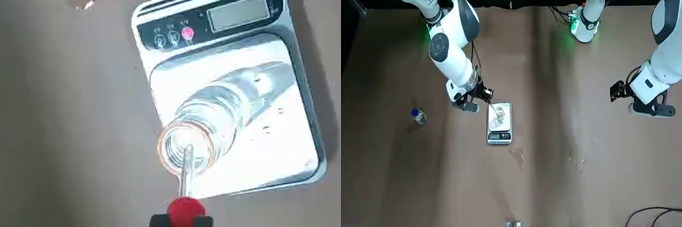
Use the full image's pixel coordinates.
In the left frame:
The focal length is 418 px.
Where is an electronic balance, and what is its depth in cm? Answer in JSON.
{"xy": [232, 80], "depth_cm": 37.6}
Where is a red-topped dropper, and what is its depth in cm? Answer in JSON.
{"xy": [184, 212], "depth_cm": 15.1}
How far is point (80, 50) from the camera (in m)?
0.447
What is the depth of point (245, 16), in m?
0.373
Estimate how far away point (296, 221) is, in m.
0.430
